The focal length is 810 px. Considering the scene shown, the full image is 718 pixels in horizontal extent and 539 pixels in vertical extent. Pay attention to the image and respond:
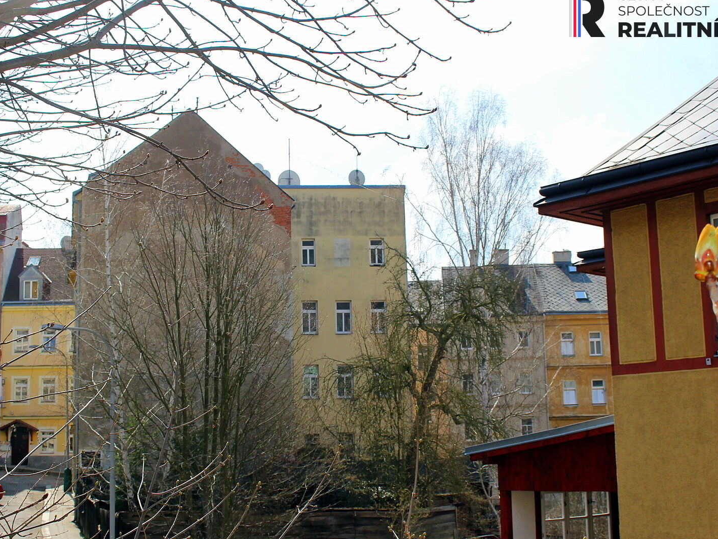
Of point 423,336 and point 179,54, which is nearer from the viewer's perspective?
point 179,54

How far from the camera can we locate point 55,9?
4268mm

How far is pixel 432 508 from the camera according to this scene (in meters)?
21.4

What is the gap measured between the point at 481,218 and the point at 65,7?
2666cm

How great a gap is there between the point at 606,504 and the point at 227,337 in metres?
8.29

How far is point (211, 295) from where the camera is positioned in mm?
17578

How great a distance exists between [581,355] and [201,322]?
96.5 feet

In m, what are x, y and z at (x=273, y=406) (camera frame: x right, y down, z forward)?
(-1.91, 3.09, 17.99)

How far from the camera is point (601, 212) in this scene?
10.3m

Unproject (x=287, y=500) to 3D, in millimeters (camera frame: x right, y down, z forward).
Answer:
(-1605, 5175, 17949)

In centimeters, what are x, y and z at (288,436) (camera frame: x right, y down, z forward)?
(-161, 380, 1818)

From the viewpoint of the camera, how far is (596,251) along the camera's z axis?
13.0 meters

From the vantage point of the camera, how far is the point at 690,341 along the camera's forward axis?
9.12 metres

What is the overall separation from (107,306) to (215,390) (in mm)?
5672

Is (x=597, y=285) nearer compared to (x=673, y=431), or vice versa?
(x=673, y=431)

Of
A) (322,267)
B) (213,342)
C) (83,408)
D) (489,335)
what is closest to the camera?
(83,408)

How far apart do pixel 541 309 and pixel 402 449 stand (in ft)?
72.3

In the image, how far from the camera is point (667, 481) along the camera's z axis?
9121 millimetres

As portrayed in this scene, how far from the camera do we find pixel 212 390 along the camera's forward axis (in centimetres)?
1729

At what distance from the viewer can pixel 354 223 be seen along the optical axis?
36.4 metres

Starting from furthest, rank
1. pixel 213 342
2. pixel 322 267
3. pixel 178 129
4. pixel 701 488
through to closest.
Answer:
1. pixel 322 267
2. pixel 178 129
3. pixel 213 342
4. pixel 701 488

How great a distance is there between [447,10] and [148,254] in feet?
48.9
